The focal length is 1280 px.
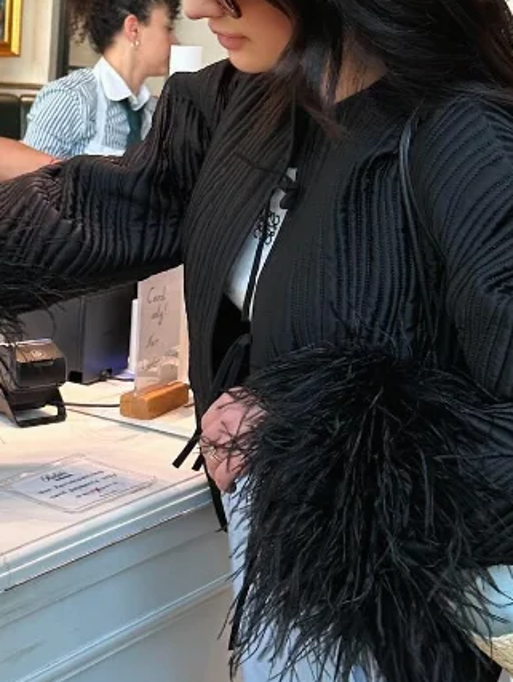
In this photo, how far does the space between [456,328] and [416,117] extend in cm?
17

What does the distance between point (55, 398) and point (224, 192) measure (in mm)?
597

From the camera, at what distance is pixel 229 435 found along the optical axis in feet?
3.47

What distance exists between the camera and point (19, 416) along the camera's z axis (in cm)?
166

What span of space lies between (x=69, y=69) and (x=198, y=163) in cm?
772

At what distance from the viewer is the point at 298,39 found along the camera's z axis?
1.03 meters

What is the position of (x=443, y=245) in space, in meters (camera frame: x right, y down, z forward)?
(0.14, -0.07, 0.99)

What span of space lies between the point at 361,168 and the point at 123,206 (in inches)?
14.9

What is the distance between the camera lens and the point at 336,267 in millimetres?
1055

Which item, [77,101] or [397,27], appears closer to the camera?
[397,27]

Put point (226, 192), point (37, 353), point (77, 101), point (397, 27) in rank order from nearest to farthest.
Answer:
point (397, 27) < point (226, 192) < point (37, 353) < point (77, 101)

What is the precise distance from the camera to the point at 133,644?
1.49m

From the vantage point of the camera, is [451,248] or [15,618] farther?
[15,618]

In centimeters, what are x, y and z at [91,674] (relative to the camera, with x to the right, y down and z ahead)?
(-18, 37, 144)

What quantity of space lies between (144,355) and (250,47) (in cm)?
83

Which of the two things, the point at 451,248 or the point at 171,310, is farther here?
the point at 171,310

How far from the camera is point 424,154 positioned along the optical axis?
3.29 ft

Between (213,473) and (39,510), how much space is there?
1.12ft

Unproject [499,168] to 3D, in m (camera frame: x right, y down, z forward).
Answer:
(0.18, -0.13, 0.97)

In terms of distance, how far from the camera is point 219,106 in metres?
1.31

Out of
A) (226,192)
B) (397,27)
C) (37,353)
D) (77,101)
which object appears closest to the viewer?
(397,27)

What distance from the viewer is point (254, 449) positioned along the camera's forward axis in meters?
1.01

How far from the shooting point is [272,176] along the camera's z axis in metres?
1.15
